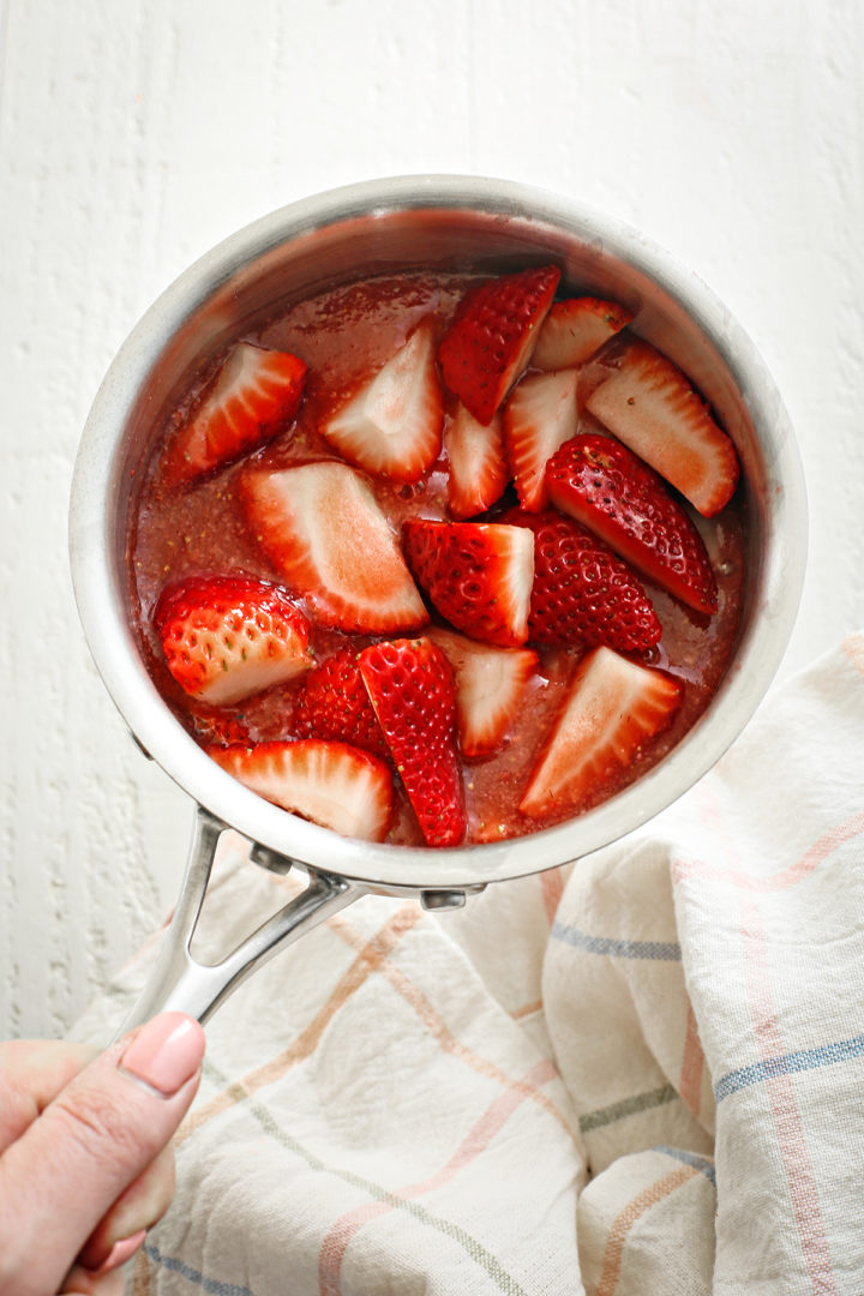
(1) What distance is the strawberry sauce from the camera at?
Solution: Roughly 39.7 cm from the viewpoint.
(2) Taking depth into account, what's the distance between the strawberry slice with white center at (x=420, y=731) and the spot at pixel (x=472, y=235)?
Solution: My estimate is 11.5 cm.
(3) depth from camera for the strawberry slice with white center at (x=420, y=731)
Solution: Around 38.0 cm.
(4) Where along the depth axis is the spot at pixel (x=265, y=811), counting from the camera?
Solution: Its depth is about 37.0 cm.
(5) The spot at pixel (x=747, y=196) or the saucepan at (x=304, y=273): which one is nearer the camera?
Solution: Closer: the saucepan at (x=304, y=273)
